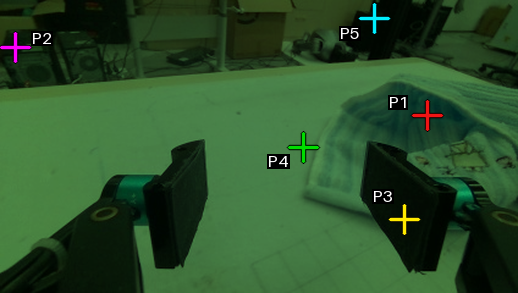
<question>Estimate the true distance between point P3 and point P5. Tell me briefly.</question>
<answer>I get 125.3 inches.</answer>
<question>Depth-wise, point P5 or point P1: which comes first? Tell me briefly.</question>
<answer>Going with point P1.</answer>
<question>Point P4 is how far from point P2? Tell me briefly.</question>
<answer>Around 59.2 inches, point to point.</answer>
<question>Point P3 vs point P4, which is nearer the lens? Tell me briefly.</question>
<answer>Pretty sure it's point P3.</answer>
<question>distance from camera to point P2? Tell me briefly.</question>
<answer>Looks like 45.9 inches.</answer>
